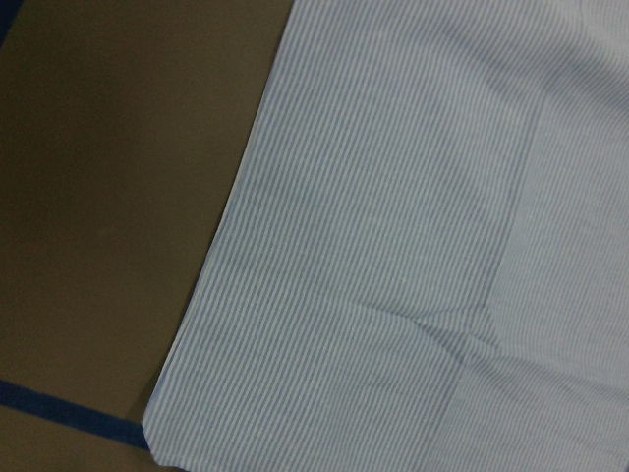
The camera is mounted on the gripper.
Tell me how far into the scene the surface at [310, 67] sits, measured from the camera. I'd say 19.6cm.
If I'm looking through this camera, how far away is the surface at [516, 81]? Approximately 21.7cm.
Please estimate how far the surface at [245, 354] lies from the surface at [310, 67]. The distance is about 12.7cm.
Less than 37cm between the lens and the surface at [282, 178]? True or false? True
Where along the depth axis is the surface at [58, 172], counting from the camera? It's roughly 17.9cm from the lens.
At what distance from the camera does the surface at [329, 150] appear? About 20.1cm.
